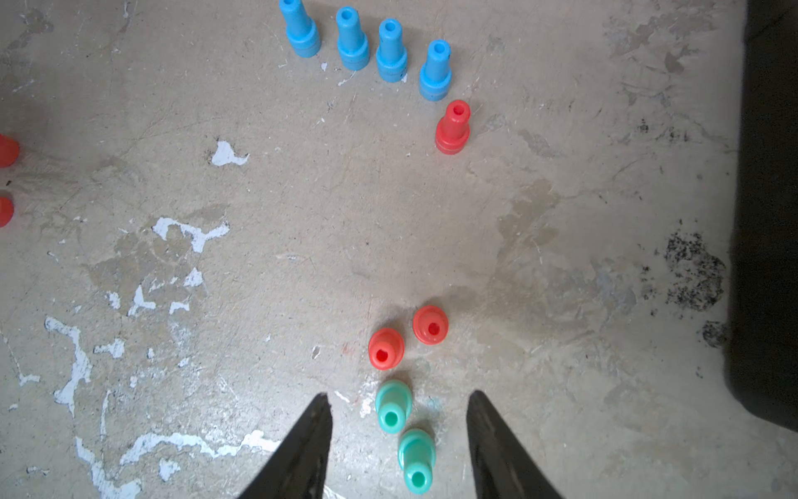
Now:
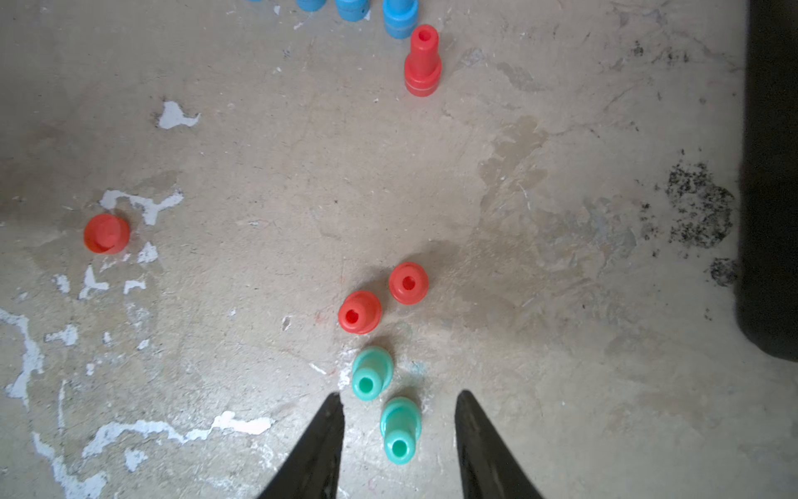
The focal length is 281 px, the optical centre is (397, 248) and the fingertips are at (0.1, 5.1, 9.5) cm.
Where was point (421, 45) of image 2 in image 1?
[455, 118]
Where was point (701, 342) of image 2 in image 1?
[692, 398]
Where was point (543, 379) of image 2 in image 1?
[547, 421]
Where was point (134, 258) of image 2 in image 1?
[180, 282]
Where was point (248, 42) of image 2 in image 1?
[296, 93]
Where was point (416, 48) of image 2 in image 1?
[449, 118]
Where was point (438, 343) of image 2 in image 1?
[453, 381]
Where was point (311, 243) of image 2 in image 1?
[343, 280]
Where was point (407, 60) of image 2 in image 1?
[439, 123]
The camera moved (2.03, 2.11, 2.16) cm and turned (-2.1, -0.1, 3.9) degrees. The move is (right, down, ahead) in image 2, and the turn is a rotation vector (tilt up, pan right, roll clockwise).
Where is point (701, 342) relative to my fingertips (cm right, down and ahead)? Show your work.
Match in image 1: (692, 398)
Lens distortion: small, but non-square pixels can throw off triangulation
Depth by eye ~ 18.7 cm
Right of the camera ~ 20.4 cm
Down from the camera ~ 5.9 cm
Offset = (right, down, depth) - fingertips = (20.4, 5.9, 18.7) - (0.1, 5.1, 9.5) = (20.3, 0.8, 9.2) cm
Between the fingers? no
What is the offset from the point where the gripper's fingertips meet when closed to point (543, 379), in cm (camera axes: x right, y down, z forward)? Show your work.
Match in image 1: (547, 421)
Lens distortion: small, but non-square pixels can throw off triangulation
Depth by eye ~ 18.6 cm
Right of the camera ~ 9.7 cm
Down from the camera ~ 8.1 cm
Offset = (right, down, depth) - fingertips = (9.7, 8.1, 18.6) - (0.1, 5.1, 9.5) = (9.6, 3.0, 9.1) cm
Between the fingers? no
